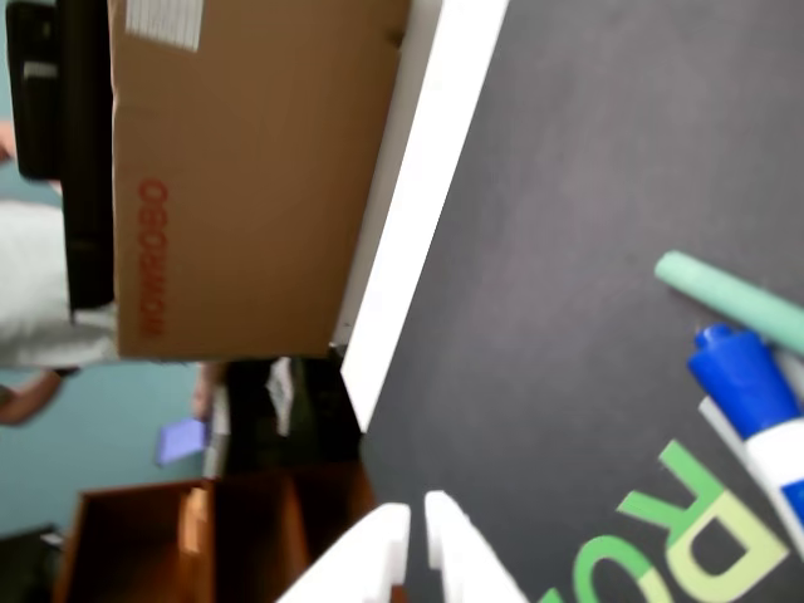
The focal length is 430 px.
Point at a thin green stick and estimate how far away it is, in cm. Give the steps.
Location: (735, 300)
Opposite edges: (726, 316), (745, 280)
Size in the image = √((745 - 726)² + (316 - 280)²) = 41 px
Physical size ≈ 1.0 cm
Depth = focal length · physical size / size in the image = 430 · 1.0 / 41 = 10.5 cm
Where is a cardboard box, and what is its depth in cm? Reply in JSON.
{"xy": [253, 163], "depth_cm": 40.7}
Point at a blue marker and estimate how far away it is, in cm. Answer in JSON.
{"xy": [755, 410], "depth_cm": 10.3}
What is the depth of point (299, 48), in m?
0.371
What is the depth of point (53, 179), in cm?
38.9
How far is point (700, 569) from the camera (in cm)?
12.6
